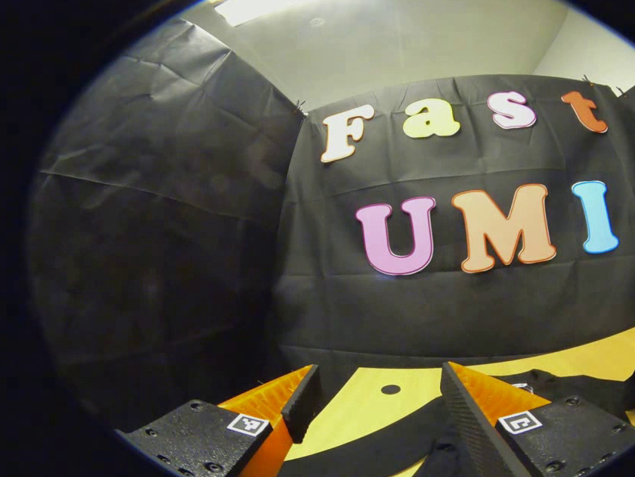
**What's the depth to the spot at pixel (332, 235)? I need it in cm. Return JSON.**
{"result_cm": 96.6}

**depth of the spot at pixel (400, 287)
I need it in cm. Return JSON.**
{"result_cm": 76.3}

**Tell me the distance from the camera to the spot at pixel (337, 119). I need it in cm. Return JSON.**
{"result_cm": 103.7}

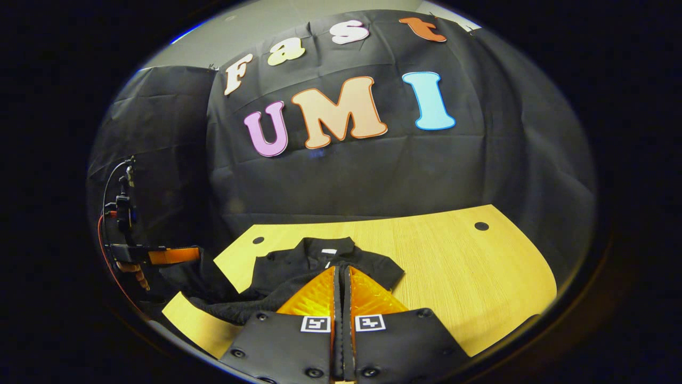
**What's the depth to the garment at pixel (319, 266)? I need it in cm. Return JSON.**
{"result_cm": 44.8}

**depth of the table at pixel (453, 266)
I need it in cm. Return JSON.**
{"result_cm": 34.6}

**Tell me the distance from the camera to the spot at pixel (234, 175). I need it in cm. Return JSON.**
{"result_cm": 96.5}

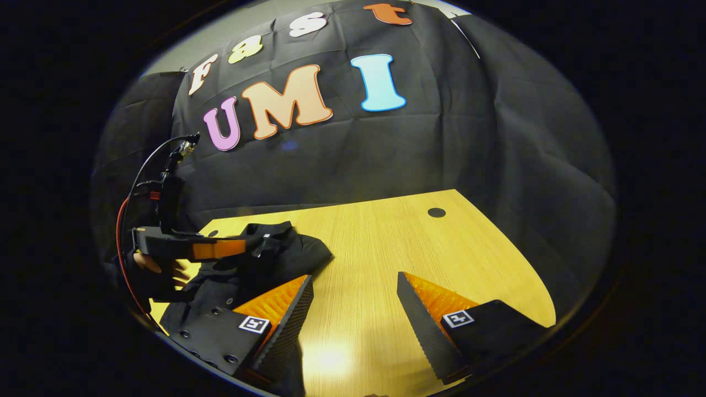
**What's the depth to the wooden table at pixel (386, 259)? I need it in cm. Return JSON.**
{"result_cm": 37.5}

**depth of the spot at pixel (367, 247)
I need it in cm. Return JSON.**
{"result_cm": 42.3}

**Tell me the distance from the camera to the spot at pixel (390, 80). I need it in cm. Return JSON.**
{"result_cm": 45.5}

